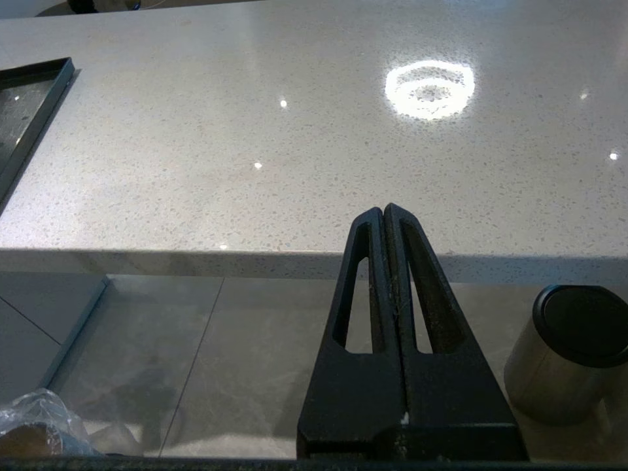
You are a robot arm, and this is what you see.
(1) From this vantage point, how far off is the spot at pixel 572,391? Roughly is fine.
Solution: 0.82m
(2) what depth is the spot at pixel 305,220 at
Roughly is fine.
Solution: 0.37m
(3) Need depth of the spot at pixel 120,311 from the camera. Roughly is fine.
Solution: 1.37m
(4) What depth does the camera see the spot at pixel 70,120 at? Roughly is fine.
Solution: 0.57m
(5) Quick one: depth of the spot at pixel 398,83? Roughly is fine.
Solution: 0.50m
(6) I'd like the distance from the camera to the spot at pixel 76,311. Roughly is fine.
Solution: 1.25m
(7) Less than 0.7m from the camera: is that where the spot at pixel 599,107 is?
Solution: Yes
